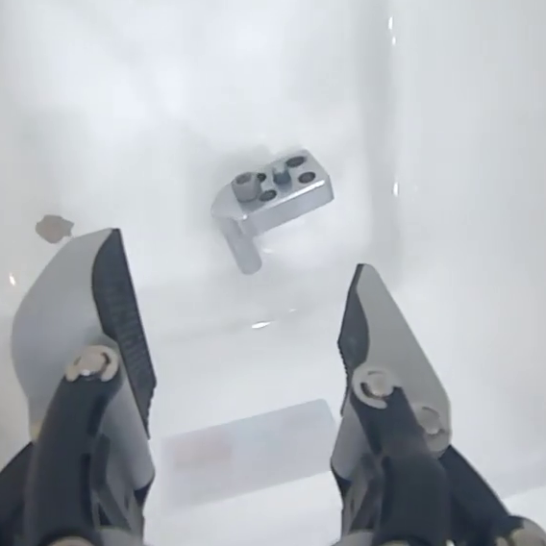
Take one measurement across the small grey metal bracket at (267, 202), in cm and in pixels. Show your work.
True size ≈ 4.4 cm
Opposite edges: (227, 242), (313, 159)
Size in pixels = √((313 − 227)² + (242 − 159)²) = 120 px
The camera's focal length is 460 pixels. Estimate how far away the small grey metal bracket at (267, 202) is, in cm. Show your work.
Distance = focal length × true size / size in pixels = 460 × 4.4 / 120 = 16.9 cm
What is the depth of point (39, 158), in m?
0.165
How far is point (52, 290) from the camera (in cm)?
10.6
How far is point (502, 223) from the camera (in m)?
0.200
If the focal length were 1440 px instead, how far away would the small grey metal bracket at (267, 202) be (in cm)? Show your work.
Distance = focal length × true size / size in pixels = 1440 × 4.4 / 120 = 52.8 cm
